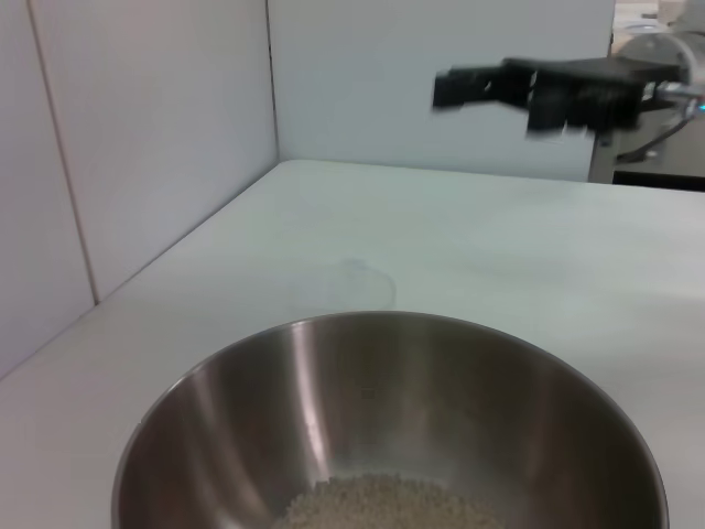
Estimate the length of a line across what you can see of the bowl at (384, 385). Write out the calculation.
Real size ≈ 22.5 cm
Opposite edges: (143, 419), (629, 419)
Apparent size = 629 − 143 = 486 px
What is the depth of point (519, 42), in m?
0.75
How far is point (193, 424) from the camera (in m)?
0.34
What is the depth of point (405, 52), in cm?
79.6
